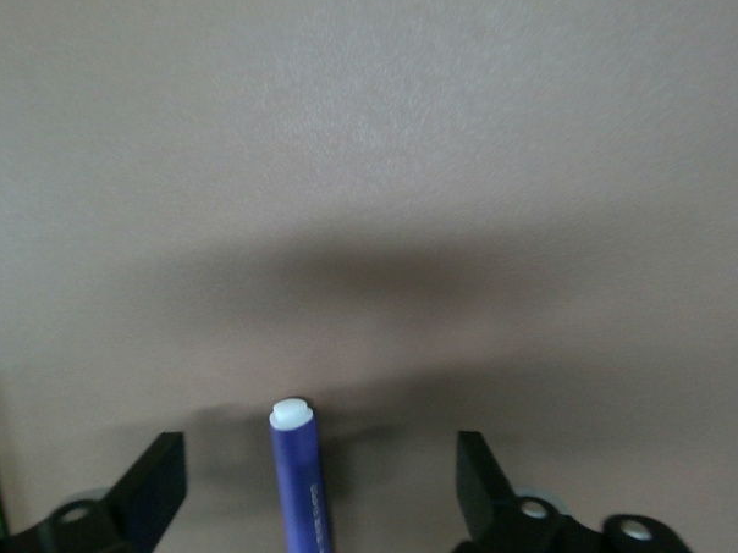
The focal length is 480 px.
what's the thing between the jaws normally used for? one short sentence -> It looks like a marker or pen, used for writing or drawing.
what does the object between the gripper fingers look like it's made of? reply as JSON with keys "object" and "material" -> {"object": "marker", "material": "plastic"}
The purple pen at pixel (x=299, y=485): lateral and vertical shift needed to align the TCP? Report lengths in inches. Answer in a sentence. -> The horizontal and vertical correction to target the purple pen at pixel (x=299, y=485) is 0.2 inches left and 0.3 inches down.
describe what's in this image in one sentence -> A blue-purple marker with a white end sits between two black gripper fingers against a plain greyish-beige surface with soft shadows.
